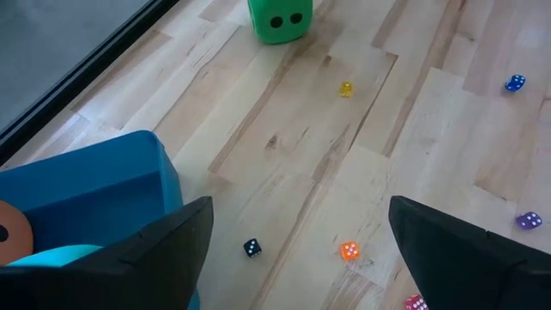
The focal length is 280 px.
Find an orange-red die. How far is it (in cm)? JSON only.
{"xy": [349, 248], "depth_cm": 26.6}
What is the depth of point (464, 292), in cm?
7.0
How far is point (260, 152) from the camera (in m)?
0.325
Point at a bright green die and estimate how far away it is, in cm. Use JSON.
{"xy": [281, 16], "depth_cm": 36.5}
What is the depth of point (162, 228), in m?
0.076
